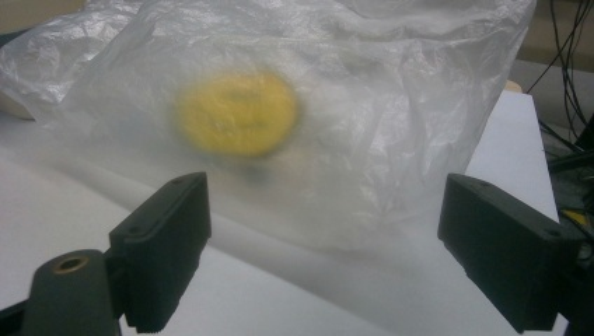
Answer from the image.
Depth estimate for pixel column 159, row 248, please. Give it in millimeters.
Approximately 68 mm.
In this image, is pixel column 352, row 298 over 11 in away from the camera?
no
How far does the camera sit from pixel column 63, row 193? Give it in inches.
The depth is 9.8 in.
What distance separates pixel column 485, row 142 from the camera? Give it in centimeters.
That's 31.3 cm.
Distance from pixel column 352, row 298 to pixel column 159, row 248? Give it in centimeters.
15.3 cm
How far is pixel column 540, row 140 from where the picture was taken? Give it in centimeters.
31.5 cm.
